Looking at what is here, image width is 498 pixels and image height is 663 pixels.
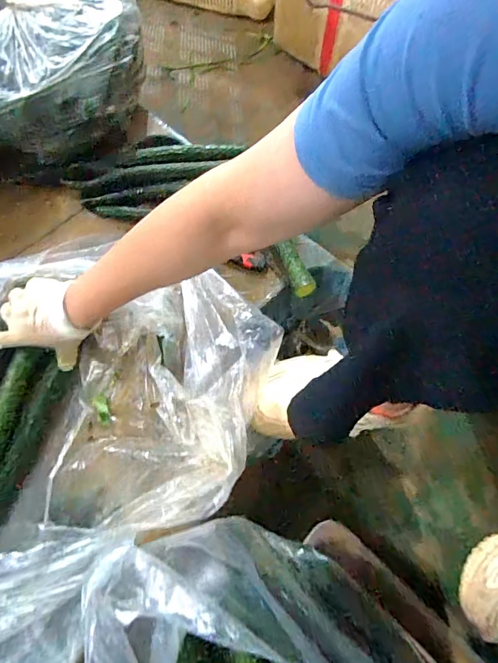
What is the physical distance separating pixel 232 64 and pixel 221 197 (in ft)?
2.875

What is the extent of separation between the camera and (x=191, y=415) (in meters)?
0.510

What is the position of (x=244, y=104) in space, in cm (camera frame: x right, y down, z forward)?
(-1.3, -56.7, 92.4)

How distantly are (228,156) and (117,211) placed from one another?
0.729ft

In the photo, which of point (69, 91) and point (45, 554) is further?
point (69, 91)

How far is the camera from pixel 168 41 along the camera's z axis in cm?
100.3

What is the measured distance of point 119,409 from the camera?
0.551 m

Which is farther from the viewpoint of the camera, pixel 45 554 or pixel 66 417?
pixel 66 417

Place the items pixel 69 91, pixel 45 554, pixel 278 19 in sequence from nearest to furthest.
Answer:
pixel 45 554 < pixel 69 91 < pixel 278 19

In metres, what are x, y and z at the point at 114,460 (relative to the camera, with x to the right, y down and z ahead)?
(-0.173, 0.154, 0.537)

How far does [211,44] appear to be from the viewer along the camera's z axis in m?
1.004

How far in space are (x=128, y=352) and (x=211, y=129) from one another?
0.622 m

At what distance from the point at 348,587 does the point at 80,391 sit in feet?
1.246

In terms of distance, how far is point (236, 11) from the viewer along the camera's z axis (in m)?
1.002

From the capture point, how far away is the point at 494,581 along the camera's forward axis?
0.608m

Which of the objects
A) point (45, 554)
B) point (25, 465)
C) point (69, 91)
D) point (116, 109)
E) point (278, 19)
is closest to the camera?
point (45, 554)

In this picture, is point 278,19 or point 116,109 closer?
point 116,109

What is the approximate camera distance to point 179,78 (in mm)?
947

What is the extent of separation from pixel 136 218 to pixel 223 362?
12.50 inches

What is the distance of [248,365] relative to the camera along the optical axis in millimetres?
503

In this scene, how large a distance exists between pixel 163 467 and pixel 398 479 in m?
0.379

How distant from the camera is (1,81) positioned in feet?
1.738

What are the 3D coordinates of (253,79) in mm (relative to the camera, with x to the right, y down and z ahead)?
(10, -643, 935)
